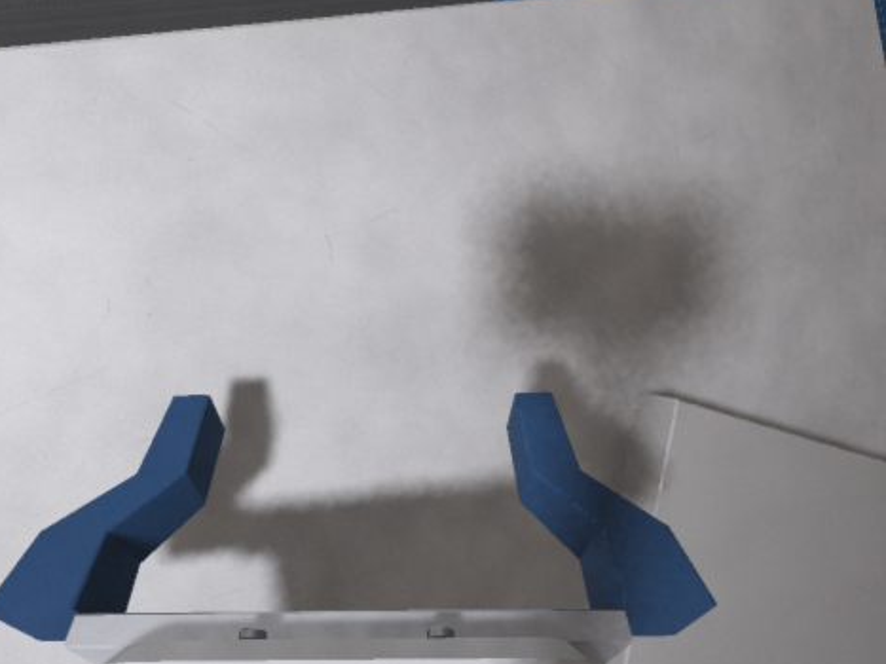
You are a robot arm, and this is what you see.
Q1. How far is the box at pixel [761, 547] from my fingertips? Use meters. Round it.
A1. 0.21 meters

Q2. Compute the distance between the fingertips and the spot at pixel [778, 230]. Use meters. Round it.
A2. 0.25 meters

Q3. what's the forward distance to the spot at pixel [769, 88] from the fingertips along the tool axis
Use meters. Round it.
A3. 0.19 meters

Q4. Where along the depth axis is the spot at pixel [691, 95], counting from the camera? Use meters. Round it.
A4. 0.25 meters

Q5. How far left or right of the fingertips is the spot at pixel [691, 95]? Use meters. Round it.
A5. 0.15 meters to the right

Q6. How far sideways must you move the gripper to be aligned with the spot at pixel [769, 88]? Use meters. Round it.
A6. 0.20 meters to the right

